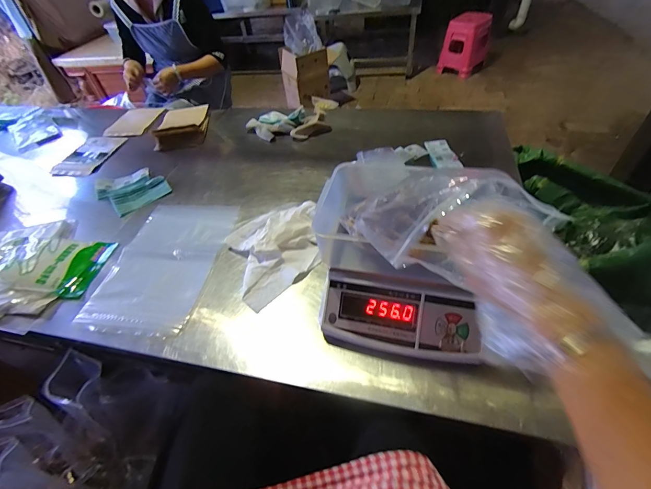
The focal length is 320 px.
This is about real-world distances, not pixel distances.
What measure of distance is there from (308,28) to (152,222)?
6.430 feet

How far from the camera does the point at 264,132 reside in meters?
1.115

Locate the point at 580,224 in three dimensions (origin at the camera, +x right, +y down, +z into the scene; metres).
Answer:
(0.769, -0.059, 0.961)

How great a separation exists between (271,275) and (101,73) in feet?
8.109

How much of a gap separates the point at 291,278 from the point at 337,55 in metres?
2.296

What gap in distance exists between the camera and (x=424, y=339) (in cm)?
50.7

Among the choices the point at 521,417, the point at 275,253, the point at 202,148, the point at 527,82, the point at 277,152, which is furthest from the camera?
the point at 527,82

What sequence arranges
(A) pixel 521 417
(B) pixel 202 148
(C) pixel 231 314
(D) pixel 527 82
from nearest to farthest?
(A) pixel 521 417, (C) pixel 231 314, (B) pixel 202 148, (D) pixel 527 82

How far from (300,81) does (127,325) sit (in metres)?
1.698

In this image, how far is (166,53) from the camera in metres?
1.510

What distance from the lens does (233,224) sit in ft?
2.602

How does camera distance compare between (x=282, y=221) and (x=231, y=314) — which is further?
(x=282, y=221)

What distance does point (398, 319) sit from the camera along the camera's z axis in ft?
1.711

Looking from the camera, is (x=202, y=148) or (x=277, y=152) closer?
(x=277, y=152)

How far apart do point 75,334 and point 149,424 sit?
25.9cm

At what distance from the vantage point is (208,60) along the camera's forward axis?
1450 millimetres

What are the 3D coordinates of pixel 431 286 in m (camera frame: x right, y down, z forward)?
(0.170, 0.067, 0.510)

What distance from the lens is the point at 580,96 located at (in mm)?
2079

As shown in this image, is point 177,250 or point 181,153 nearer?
point 177,250

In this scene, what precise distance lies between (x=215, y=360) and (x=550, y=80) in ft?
9.251

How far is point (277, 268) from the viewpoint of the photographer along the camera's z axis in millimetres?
680

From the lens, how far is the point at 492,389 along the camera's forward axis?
480 mm

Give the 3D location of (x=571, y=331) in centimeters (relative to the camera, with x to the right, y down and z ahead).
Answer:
(16.1, 5.7, 20.8)
